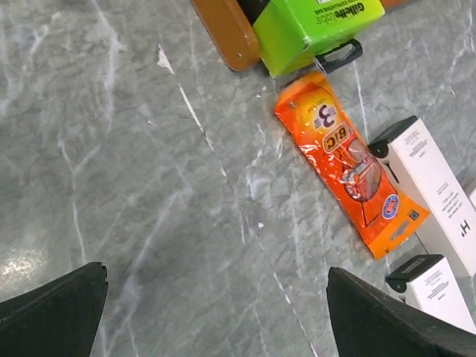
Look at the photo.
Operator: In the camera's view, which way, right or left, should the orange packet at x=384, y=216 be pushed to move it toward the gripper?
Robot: left
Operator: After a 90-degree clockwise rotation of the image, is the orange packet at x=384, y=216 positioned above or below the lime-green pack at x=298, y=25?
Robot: below
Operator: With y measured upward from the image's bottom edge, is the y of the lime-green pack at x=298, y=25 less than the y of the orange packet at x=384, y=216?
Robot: no
